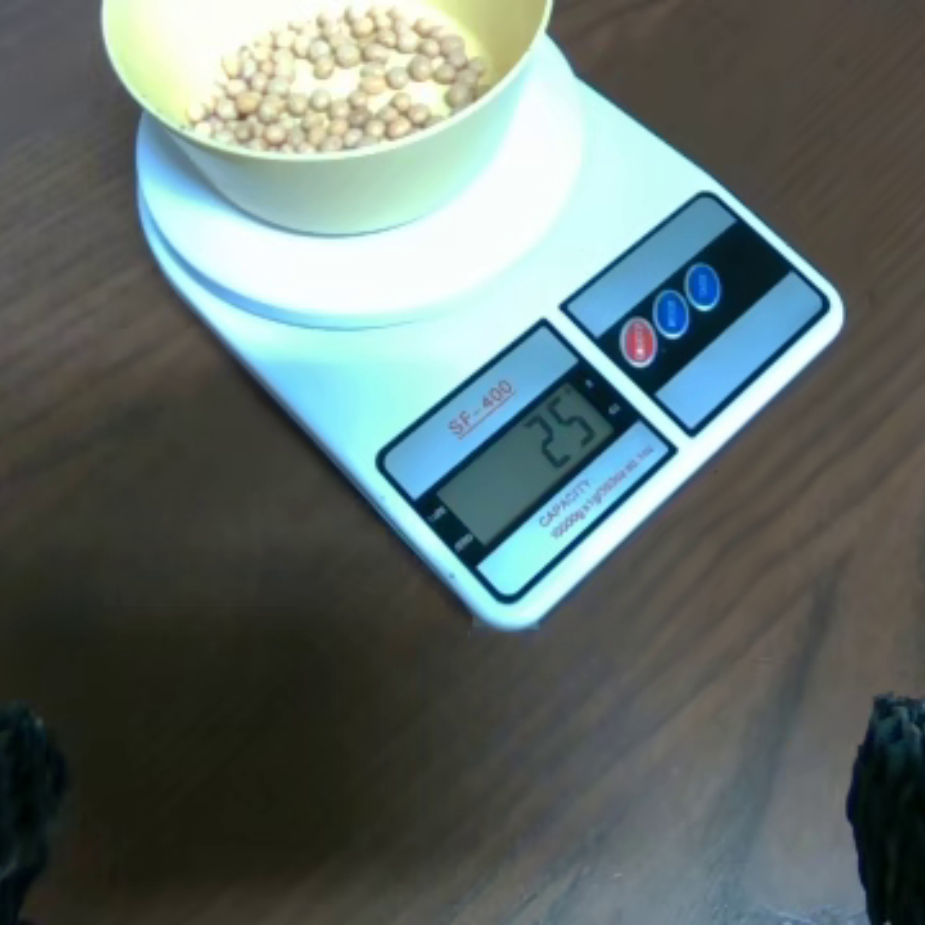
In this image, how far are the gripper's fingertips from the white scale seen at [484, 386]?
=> Around 6.1 inches
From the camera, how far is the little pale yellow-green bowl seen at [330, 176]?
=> Around 8.2 inches
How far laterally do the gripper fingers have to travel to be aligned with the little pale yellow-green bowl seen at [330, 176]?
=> 1.3 inches left
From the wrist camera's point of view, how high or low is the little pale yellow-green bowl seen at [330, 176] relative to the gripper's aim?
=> 1.8 inches up
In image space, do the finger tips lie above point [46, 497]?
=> No
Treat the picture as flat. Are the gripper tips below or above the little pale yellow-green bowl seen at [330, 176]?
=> Below
